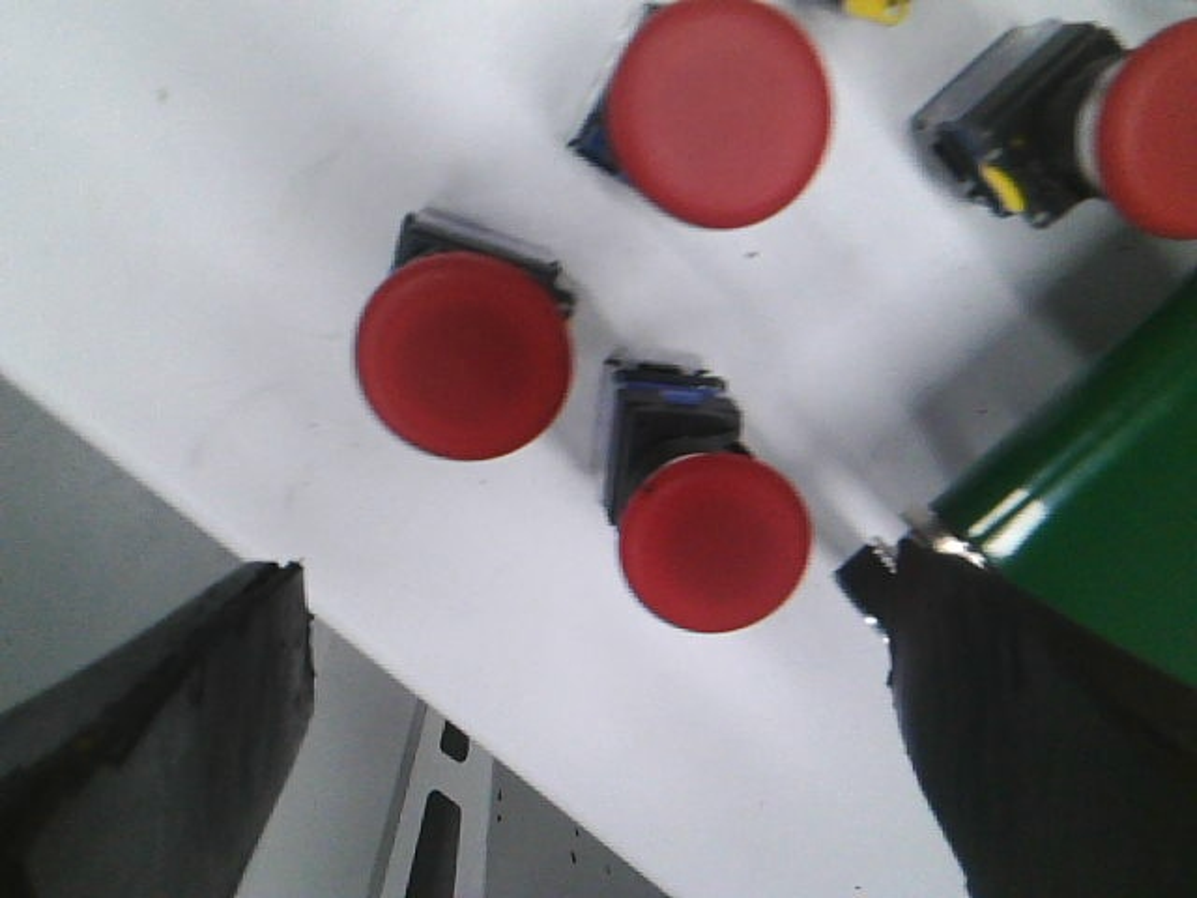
Before I pick it up, is the small red button @ (717,528) wider than 0.088 metres? True or false?
False
